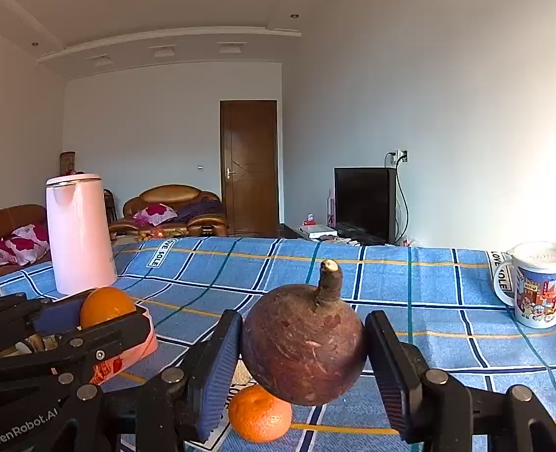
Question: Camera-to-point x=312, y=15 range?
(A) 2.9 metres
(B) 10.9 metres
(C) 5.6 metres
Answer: A

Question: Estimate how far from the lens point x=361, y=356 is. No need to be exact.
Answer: 0.1 metres

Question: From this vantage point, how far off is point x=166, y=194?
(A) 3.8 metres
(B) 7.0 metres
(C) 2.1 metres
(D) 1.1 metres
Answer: A

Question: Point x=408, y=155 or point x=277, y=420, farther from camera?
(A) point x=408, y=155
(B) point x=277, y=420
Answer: A

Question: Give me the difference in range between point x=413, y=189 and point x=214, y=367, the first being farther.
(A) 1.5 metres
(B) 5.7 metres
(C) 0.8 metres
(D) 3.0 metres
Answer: A

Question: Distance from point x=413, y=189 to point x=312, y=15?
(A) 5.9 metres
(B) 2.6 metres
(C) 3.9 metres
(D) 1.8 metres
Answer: B

